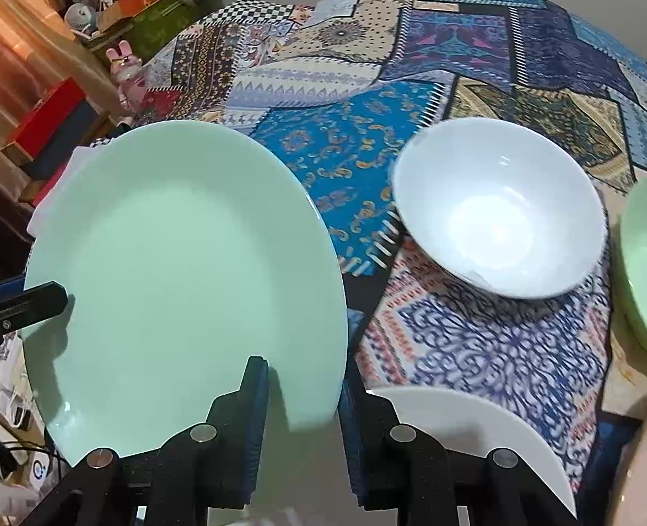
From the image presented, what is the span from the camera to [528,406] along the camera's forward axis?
15.5 centimetres

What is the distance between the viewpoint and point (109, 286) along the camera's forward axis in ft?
0.475

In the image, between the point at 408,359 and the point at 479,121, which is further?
the point at 479,121

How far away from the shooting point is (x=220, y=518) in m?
0.100

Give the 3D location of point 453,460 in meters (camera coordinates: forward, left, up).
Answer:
(0.067, -0.032, -0.046)

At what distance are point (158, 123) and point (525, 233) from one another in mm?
237

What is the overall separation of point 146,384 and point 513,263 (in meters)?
0.228

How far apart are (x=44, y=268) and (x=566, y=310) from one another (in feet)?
1.048

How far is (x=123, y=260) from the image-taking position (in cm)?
14.4

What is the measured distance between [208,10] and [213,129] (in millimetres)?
1633

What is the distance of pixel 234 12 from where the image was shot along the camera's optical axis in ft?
2.235

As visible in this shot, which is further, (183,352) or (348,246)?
(348,246)

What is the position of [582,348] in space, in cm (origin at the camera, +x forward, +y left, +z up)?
(16.7, -16.8, -5.0)

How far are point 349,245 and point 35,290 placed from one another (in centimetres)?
20.8

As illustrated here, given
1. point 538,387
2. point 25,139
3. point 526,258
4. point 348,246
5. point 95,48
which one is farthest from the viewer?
point 95,48

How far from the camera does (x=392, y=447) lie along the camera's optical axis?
71 mm

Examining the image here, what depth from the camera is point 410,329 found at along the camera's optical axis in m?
0.196

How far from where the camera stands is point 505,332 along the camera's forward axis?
0.181 m

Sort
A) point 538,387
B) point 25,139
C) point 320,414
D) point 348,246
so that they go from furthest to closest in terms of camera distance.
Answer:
point 25,139, point 348,246, point 538,387, point 320,414

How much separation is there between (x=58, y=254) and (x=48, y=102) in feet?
3.031

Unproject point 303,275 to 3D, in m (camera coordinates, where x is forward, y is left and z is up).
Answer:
(0.116, 0.007, -0.004)

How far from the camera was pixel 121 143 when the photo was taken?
137 mm

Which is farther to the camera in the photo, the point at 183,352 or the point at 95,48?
the point at 95,48
